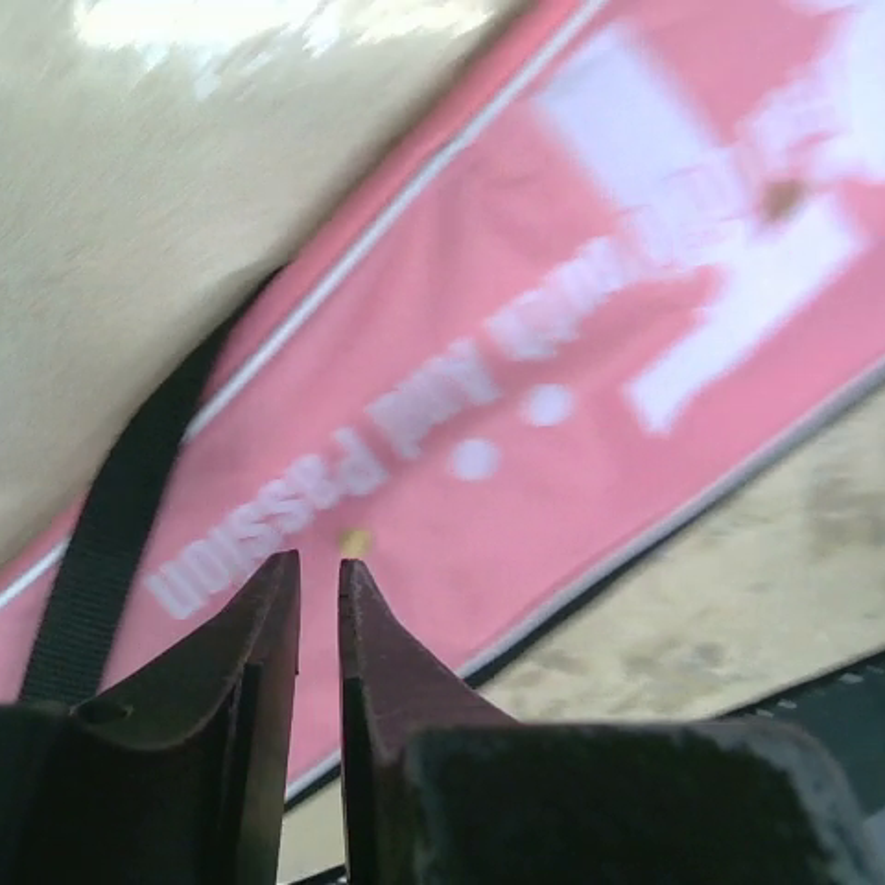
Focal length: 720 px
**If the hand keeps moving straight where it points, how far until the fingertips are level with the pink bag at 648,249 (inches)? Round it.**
About 4 inches, forward only.

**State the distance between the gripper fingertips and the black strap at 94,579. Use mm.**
Approximately 76 millimeters.

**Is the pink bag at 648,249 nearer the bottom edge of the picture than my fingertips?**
No.

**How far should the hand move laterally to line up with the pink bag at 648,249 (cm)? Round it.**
9 centimeters right, more or less.

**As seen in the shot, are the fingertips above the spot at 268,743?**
Yes.

